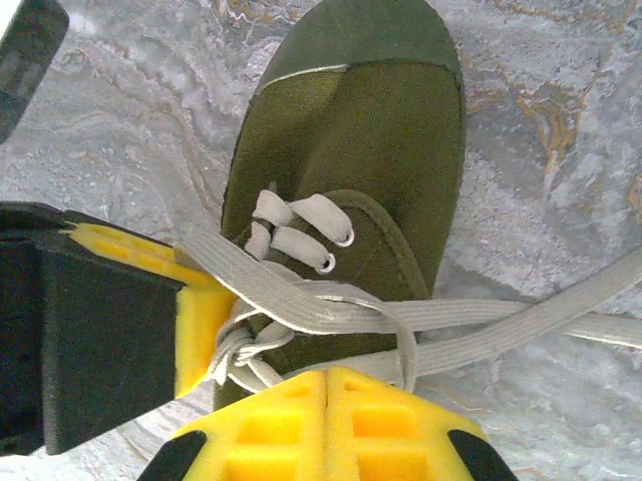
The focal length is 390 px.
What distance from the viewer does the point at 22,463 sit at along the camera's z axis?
0.248 meters

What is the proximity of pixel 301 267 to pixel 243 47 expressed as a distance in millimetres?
149

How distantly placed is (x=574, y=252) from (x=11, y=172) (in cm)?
34.4

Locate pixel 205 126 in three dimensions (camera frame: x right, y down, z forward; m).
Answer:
(-0.067, -0.065, 0.223)

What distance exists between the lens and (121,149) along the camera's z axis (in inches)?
9.49

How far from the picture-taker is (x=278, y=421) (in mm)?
72

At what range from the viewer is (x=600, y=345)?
15.6 cm

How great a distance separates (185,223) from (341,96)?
0.117m

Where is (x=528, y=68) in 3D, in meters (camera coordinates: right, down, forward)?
(0.091, -0.076, 0.172)

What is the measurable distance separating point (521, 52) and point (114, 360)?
0.198m

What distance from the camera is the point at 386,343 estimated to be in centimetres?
13.6

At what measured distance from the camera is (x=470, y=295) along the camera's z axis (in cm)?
17.3

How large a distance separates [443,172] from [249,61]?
134mm

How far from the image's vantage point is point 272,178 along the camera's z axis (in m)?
0.167

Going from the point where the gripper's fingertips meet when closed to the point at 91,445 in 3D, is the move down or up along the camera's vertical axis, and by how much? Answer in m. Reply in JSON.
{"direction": "down", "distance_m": 0.087}

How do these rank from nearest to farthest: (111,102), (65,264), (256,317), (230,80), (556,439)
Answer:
(65,264) < (256,317) < (556,439) < (230,80) < (111,102)

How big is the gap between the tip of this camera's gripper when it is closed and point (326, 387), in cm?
1.4

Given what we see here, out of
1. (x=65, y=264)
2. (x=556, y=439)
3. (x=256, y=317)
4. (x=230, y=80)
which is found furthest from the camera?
(x=230, y=80)

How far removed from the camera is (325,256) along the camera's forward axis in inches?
5.32

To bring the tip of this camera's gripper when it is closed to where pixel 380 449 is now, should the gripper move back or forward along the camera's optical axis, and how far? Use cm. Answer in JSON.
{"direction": "back", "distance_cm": 3.4}

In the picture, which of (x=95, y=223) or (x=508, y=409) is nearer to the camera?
(x=95, y=223)

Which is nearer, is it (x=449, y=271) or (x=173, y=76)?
(x=449, y=271)

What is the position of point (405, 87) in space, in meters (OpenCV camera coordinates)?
(0.032, -0.058, 0.148)

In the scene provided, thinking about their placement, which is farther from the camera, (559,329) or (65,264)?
(559,329)

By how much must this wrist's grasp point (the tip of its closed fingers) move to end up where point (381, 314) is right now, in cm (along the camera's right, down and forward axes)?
(1.8, -1.2, 3.0)

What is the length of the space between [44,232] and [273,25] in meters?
0.164

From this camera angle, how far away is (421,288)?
0.470 ft
